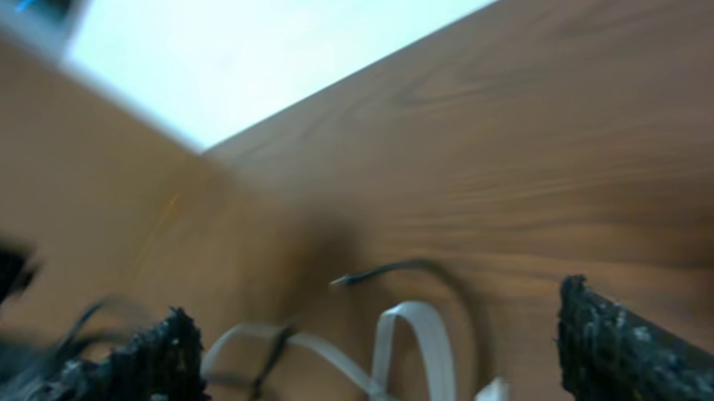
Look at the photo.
I need to know: is the point at <33, 367> nearer the camera than the point at <553, 214> is?
yes

I need to know: is the point at <478, 95> nearer the camera than the point at <135, 214> is?
yes

I need to know: is the point at <663, 364> nearer the camera than the point at <274, 352> is?
yes

Along the viewing direction, how far away is the point at <560, 180>?
288 mm

Distance between the point at <274, 352> and the point at <33, 367> please
227 mm

